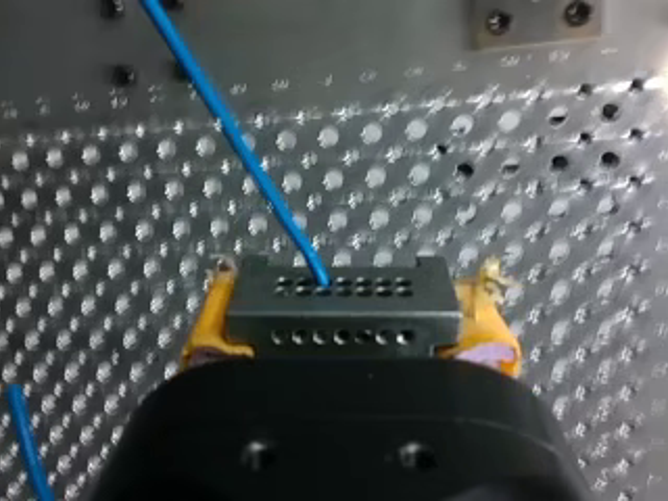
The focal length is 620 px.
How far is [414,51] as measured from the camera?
27.0 centimetres

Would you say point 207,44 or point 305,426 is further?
point 207,44

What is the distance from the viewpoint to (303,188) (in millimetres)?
297

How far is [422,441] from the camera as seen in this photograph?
7.3cm

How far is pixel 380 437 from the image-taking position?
0.243 ft

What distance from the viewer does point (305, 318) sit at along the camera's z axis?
114 millimetres

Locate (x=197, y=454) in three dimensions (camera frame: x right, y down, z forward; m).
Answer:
(-0.016, 0.023, 0.072)

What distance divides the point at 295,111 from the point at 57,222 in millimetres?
141

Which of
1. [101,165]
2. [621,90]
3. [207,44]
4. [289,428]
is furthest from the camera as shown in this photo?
[101,165]

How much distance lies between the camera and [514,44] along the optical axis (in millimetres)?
257

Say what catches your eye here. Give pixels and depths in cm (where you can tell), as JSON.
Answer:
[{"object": "blue cable", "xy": [234, 134]}, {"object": "black connector", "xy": [339, 303], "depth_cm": 11.7}]

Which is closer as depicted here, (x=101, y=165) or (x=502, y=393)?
(x=502, y=393)

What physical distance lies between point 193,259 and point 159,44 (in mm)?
104

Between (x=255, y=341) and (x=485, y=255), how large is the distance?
0.634ft

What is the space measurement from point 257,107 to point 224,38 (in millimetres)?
33

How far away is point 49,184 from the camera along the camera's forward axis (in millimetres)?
322

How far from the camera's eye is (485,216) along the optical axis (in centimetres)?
28.4

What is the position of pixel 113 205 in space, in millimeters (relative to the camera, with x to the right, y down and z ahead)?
(-111, -23, 318)
